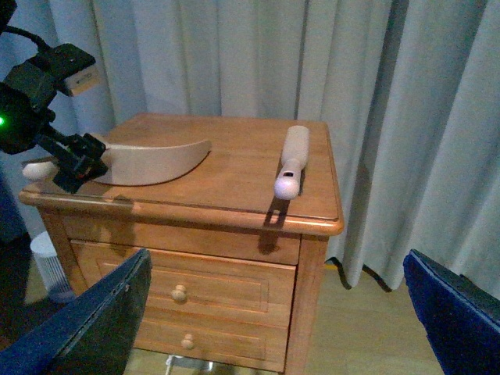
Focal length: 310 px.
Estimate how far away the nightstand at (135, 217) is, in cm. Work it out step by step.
True span ≈ 44.9 cm
Opposite edges: (20, 197), (324, 252)
Apparent span = √((324 − 20)² + (252 − 197)²) = 309 px
Distance from the camera = focal length × true span / apparent span = 310 × 44.9 / 309 = 45.0 cm
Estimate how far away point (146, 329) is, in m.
0.619
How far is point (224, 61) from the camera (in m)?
0.702
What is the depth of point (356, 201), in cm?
84.3
